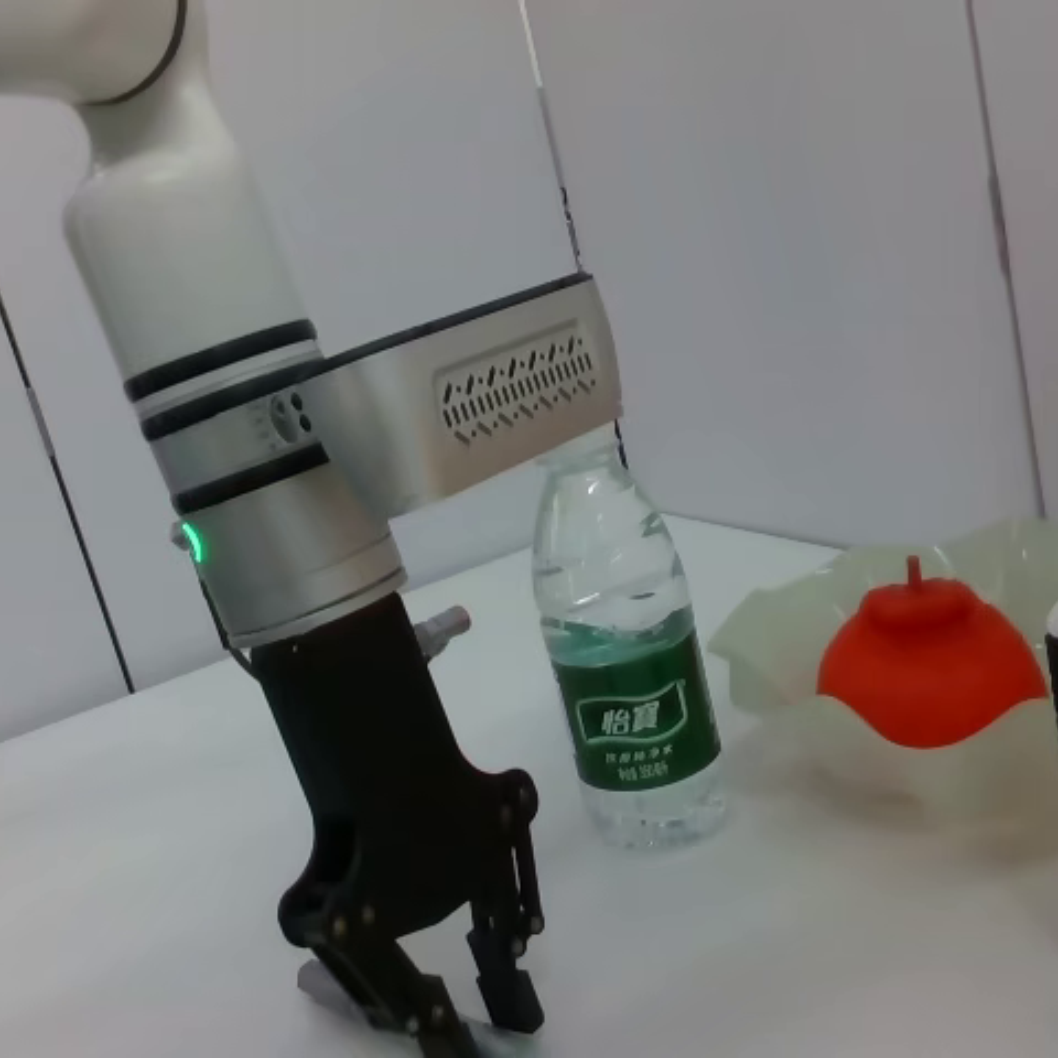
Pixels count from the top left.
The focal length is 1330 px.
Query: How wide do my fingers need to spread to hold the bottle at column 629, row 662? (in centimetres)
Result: About 5.6 centimetres
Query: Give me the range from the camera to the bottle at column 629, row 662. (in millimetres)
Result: About 499 millimetres
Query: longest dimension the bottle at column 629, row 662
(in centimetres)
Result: About 15.7 centimetres
